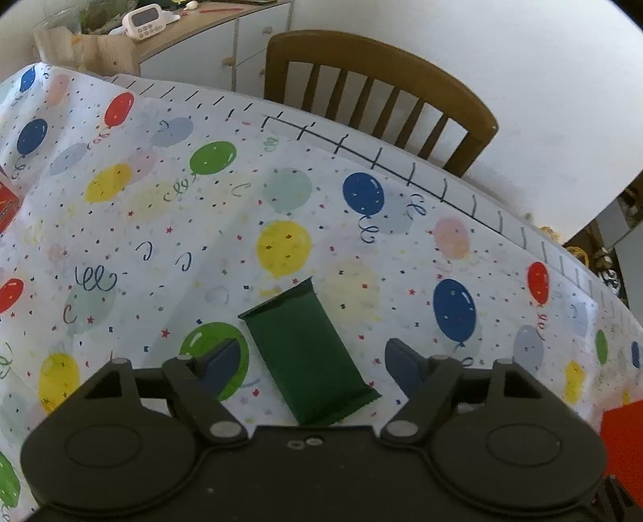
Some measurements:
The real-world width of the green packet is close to 4.8 centimeters.
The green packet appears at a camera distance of 17.4 centimeters.
